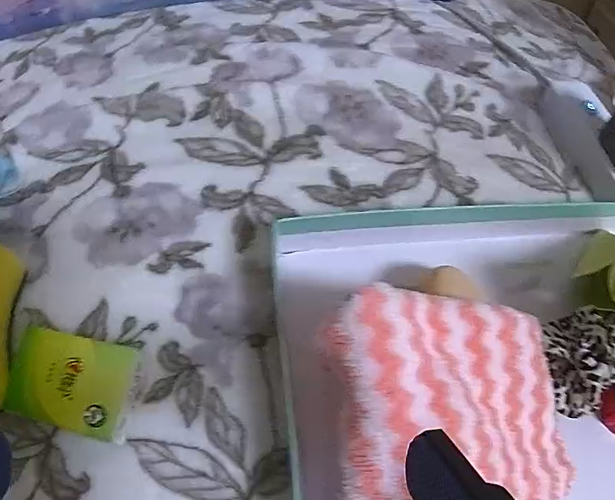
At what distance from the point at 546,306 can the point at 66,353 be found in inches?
10.41

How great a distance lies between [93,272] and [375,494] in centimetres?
19.1

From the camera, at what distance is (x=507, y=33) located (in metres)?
0.410

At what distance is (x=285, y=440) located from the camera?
21.3 cm

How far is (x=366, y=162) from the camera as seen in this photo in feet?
0.995

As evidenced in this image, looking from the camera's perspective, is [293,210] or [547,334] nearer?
[547,334]

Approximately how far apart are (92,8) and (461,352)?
0.423 m

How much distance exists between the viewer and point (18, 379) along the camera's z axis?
0.191 m

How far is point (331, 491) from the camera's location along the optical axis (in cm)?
20.0

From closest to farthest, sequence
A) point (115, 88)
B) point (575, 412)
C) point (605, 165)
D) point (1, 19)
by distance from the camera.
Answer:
point (575, 412)
point (605, 165)
point (115, 88)
point (1, 19)

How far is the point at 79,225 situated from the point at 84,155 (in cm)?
5.9

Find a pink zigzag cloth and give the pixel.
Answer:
(436, 419)

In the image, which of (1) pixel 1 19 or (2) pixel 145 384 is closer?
(2) pixel 145 384

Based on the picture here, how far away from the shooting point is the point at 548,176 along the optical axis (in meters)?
0.314

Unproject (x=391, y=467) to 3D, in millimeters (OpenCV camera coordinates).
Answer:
(34, 79, 163)

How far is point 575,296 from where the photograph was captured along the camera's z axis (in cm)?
26.3

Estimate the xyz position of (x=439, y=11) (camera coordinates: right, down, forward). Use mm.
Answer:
(139, -231, 415)

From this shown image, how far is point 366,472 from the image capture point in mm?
165

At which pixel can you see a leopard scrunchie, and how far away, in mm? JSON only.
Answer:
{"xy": [583, 357], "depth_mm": 205}
